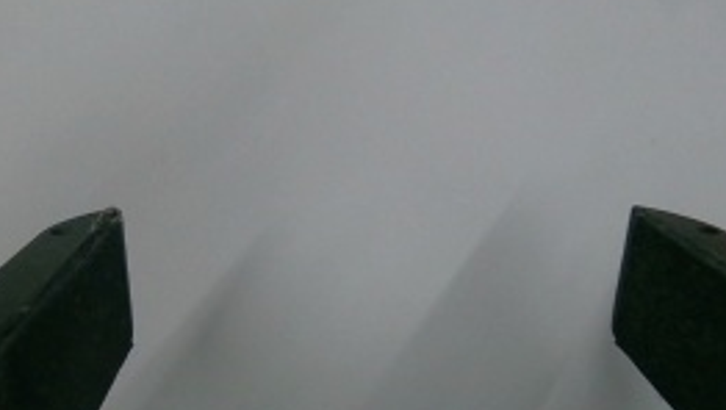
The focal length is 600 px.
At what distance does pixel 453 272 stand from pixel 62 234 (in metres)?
0.074

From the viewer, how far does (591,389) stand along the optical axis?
0.375 feet

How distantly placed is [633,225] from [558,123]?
4.6cm

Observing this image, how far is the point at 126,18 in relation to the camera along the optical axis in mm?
151

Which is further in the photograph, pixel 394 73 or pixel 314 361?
pixel 394 73

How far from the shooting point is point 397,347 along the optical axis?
0.118 m

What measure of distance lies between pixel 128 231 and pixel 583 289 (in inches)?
3.74

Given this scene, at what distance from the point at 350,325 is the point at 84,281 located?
5.6 centimetres

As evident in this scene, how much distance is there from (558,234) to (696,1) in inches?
2.71

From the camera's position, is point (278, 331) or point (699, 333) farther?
point (278, 331)

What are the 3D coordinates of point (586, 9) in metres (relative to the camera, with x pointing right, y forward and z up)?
(0.052, 0.147, 0.046)

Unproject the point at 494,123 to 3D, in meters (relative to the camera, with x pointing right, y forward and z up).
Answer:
(0.029, 0.136, 0.018)

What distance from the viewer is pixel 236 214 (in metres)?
0.129

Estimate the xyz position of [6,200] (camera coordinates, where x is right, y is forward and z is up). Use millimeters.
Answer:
(-82, 132, 1)

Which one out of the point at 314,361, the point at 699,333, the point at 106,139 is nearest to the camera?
the point at 699,333

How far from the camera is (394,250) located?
12.5cm

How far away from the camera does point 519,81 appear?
0.140 meters

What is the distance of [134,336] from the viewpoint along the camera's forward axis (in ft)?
0.391

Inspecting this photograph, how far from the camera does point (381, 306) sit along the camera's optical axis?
0.396 feet

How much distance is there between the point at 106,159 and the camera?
0.443 feet

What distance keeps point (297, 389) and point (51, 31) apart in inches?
4.42

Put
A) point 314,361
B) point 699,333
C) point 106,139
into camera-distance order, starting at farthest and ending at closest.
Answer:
point 106,139
point 314,361
point 699,333

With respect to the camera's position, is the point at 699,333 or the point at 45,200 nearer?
the point at 699,333
